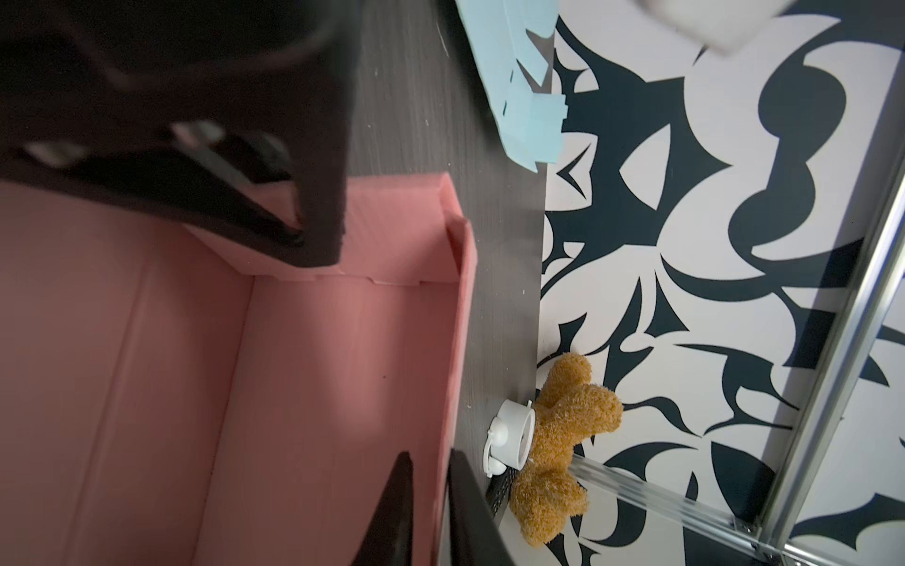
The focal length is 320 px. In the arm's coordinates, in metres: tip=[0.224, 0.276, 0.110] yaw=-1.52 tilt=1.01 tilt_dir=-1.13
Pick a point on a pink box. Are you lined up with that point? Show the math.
Pink box: pixel (155, 435)
Spot straight below the gripper: (275, 387)
Gap right in the image ≈ -0.039 m
Gap up in the image ≈ -0.007 m
Image right, in the arm's axes = (cos(yaw), sin(yaw)) = (cos(-1.52), sin(-1.52)) = (0.051, -0.999)
Image up, in the arm's axes = (-sin(yaw), cos(yaw)) = (0.999, 0.051)
Move = gap right × image right + gap up × image up = -0.039 × (0.051, -0.999) + (-0.007) × (0.999, 0.051) = (-0.009, 0.039) m
New position = tip + move = (0.224, 0.276) + (-0.009, 0.039) = (0.215, 0.315) m
Length of the move = √((-0.009)² + 0.039²) = 0.040 m
Lined up (within 0.02 m)? 0.040 ≥ 0.02, so no
